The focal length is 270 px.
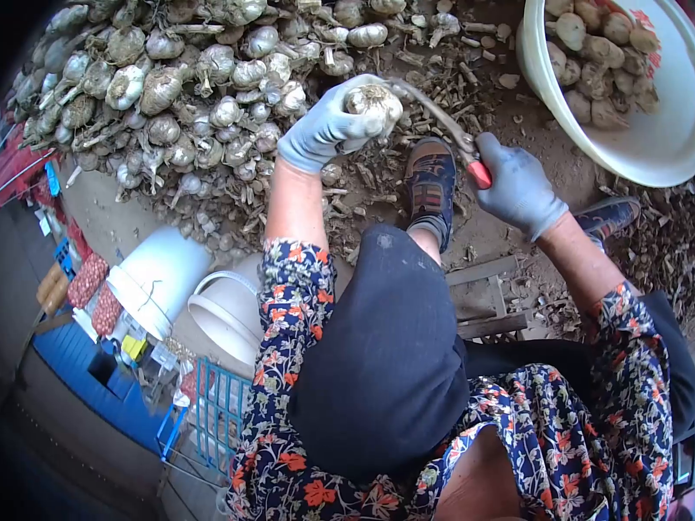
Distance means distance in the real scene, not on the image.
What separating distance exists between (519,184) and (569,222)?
0.242ft

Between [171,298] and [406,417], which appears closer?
[406,417]

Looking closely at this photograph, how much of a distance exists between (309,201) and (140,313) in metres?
0.711

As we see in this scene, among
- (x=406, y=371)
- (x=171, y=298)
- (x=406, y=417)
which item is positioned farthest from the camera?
(x=171, y=298)

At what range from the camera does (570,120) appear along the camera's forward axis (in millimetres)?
147

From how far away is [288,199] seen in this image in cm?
29.3

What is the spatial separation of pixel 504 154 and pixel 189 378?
3852 mm

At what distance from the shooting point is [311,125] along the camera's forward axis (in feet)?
0.827

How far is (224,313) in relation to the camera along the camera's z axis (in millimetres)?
639

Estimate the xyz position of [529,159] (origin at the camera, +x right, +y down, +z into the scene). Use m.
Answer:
(0.184, -0.108, 0.215)

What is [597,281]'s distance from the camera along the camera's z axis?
0.183 metres

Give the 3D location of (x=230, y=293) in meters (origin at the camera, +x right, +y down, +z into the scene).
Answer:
(-0.325, 0.088, 0.685)

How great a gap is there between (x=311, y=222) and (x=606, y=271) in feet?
1.114

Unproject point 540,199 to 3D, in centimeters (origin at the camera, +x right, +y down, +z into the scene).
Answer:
(19.8, -6.6, 21.9)

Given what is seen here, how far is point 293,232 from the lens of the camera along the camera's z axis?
11.80 inches

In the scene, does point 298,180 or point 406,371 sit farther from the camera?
point 298,180

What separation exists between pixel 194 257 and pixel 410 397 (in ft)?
2.800

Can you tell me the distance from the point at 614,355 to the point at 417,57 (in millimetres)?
489

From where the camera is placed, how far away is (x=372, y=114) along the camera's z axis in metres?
0.227

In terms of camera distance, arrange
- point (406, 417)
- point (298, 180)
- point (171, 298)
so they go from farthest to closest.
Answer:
point (171, 298), point (298, 180), point (406, 417)

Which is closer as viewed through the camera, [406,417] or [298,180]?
[406,417]

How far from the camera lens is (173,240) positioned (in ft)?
2.444

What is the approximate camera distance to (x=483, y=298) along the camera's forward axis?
616mm
